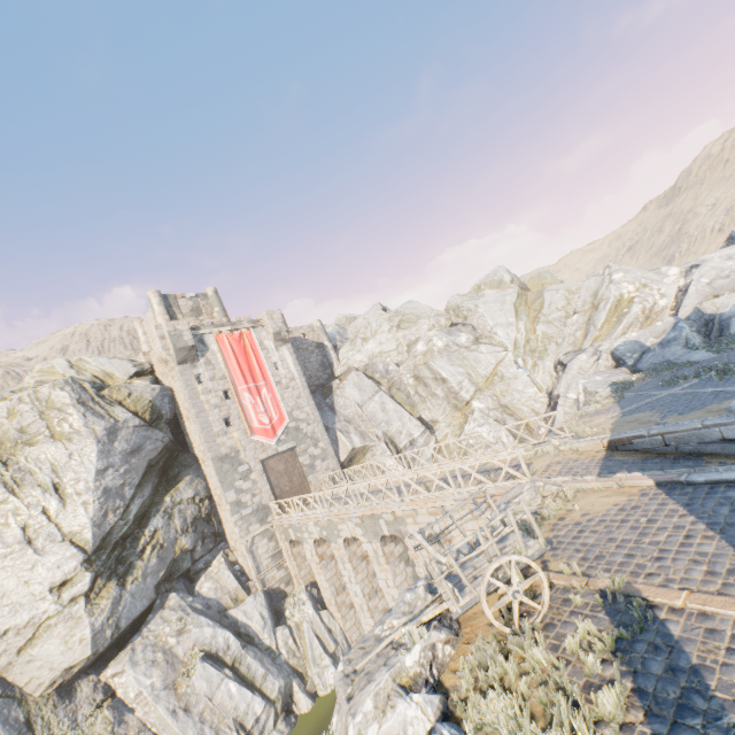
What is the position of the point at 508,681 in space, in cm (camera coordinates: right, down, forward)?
(197, 441, 516)

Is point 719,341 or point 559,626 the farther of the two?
point 719,341

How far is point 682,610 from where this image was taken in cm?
523

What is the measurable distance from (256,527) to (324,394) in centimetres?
1341

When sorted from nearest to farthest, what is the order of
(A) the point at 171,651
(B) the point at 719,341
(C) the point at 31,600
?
(C) the point at 31,600
(A) the point at 171,651
(B) the point at 719,341

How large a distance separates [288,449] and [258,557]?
7232 millimetres

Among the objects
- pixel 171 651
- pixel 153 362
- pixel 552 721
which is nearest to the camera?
pixel 552 721

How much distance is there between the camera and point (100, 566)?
58.4 feet

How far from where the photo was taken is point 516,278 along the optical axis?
37.9 metres

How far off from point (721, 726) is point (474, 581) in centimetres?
334

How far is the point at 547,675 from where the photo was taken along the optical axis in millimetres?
5109

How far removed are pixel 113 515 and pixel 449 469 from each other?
17364mm

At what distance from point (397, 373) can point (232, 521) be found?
19.3m

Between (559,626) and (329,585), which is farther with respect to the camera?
(329,585)

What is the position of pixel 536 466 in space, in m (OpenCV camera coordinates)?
(5.87, 3.44, 12.73)

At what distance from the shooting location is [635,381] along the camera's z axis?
2042 cm

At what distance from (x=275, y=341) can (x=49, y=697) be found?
22.0 meters

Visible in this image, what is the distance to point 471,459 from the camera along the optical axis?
12.9 meters

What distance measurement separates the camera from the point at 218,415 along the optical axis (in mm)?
24594

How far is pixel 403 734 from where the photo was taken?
195 inches

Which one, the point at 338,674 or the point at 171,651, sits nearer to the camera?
the point at 338,674

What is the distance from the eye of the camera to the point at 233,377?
85.6 feet

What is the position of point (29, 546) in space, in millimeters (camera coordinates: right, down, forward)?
(-15602, 8238, 16953)
